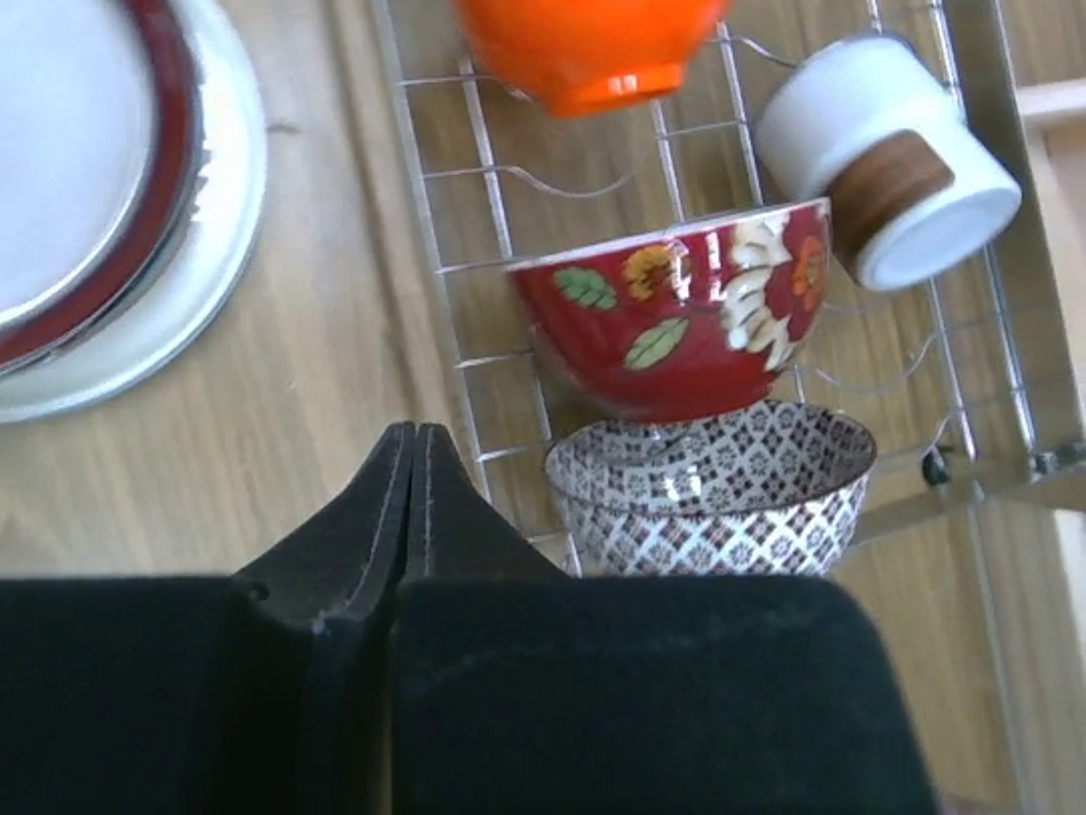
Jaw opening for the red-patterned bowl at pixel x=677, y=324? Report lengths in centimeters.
Roughly 8.8 centimeters.
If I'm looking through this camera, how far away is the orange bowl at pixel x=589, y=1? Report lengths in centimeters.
About 25.8 centimeters.
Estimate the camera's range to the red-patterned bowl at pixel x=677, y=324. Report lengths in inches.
It's 9.5 inches away.
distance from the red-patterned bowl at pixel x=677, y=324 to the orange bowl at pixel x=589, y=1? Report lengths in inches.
About 4.3 inches.
